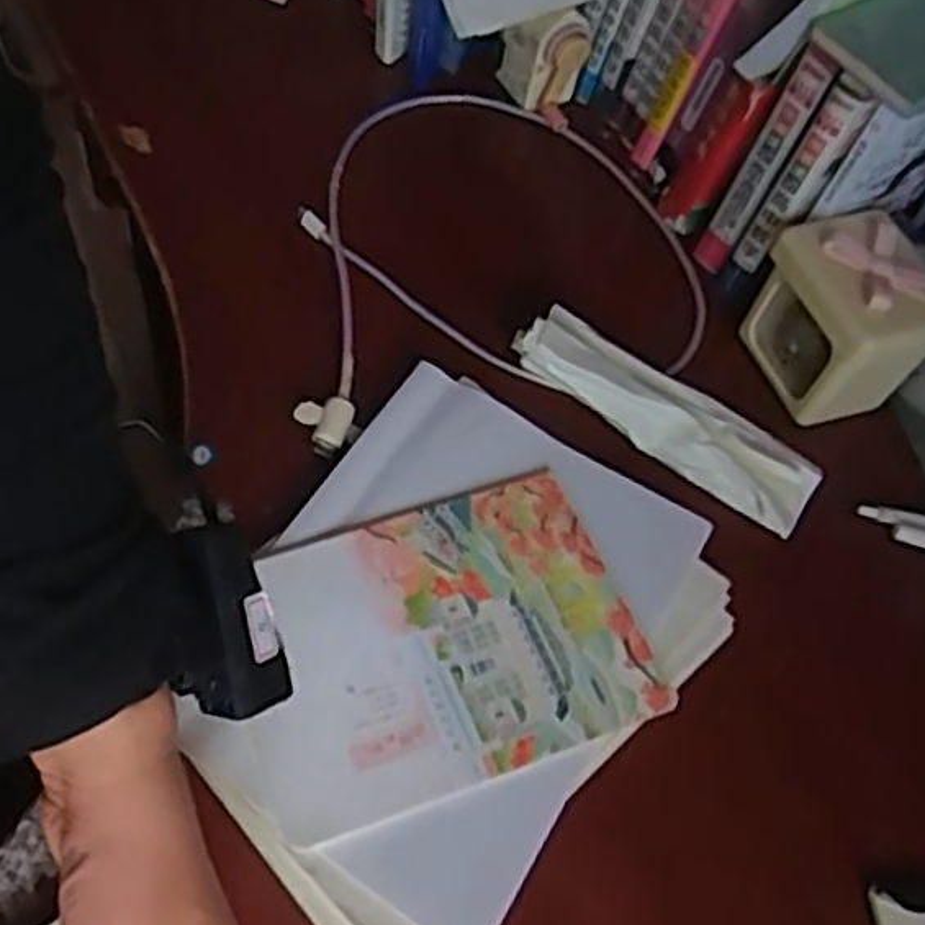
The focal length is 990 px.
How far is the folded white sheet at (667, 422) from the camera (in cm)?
57.4
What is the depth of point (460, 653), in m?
0.493
